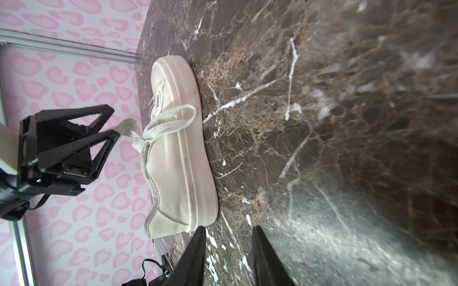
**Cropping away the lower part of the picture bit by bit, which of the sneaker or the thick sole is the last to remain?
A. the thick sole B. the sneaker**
A. the thick sole

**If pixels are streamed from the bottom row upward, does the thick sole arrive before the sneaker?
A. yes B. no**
B. no

